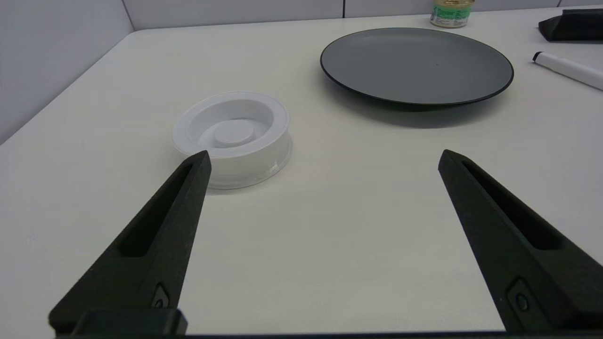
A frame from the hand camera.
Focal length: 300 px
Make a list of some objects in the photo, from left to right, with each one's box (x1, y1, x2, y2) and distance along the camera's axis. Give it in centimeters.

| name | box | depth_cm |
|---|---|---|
| black plastic object | [49, 151, 211, 336] | 7.0 |
| white round plastic container | [172, 92, 292, 189] | 27.5 |
| gray plate | [321, 28, 513, 105] | 39.7 |
| black plastic object | [439, 150, 603, 332] | 7.0 |
| white marker | [533, 52, 603, 90] | 36.0 |
| black plastic object | [538, 8, 603, 41] | 43.2 |

